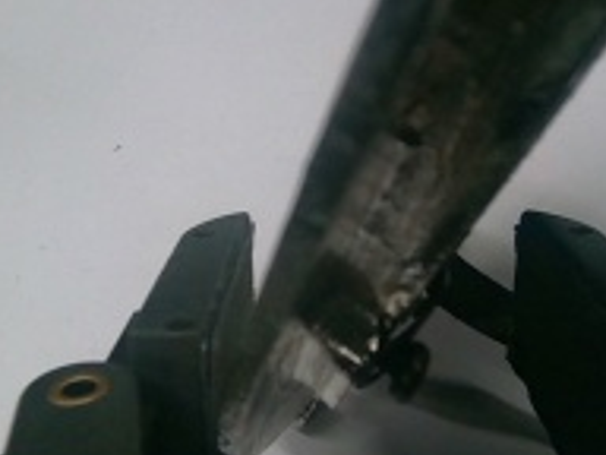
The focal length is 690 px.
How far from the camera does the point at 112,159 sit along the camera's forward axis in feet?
0.73

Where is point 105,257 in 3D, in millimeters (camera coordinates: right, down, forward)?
(-54, 8, 190)

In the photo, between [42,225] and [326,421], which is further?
[42,225]

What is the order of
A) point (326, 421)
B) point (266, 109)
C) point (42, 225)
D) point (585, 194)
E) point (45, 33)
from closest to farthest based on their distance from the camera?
point (326, 421) → point (585, 194) → point (42, 225) → point (266, 109) → point (45, 33)

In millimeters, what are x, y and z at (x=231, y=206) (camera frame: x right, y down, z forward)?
(-20, -6, 197)

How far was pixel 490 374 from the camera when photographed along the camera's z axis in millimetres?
147

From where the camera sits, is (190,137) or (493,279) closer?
(493,279)

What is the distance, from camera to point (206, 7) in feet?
0.94

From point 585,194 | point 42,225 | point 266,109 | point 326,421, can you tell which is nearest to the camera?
point 326,421

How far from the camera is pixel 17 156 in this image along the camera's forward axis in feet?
0.76

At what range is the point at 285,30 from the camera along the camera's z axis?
0.863 feet

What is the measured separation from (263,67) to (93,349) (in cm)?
12.2

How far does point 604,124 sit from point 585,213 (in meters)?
0.04

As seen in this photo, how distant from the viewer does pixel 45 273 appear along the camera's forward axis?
0.19 meters

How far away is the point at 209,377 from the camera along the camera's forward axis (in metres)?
0.07

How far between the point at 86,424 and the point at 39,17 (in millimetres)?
281

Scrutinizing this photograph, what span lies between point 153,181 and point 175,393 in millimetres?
148

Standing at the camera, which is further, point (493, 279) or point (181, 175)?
point (181, 175)

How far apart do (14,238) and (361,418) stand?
4.64 inches

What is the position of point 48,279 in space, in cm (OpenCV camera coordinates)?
(-6.8, 1.4, 18.8)

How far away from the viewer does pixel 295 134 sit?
0.22m

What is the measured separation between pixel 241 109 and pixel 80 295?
0.08 meters

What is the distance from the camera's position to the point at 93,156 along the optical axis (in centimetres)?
22.5
